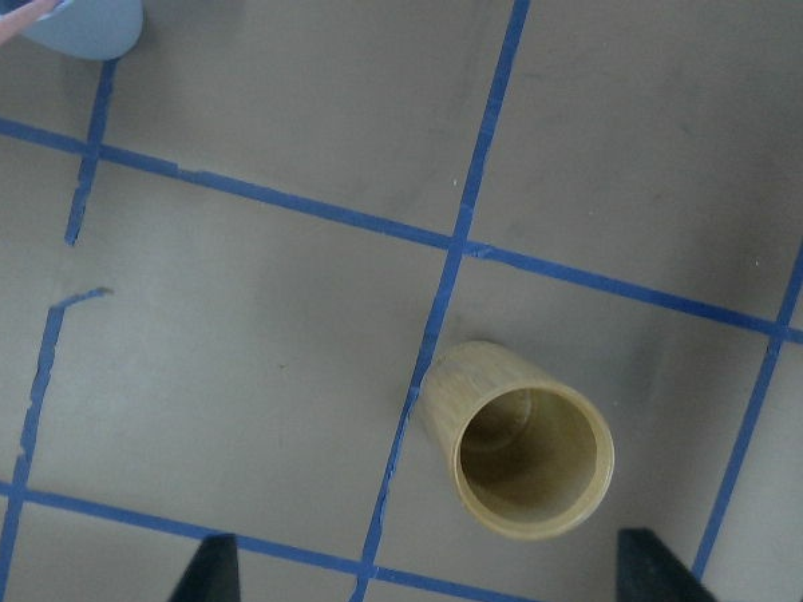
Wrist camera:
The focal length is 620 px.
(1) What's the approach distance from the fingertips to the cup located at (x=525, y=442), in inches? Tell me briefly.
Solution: Close to 9.5 inches.
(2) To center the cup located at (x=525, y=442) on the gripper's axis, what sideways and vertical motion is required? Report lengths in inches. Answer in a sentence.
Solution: The gripper should go 3.3 inches to the right and 1.9 inches down.
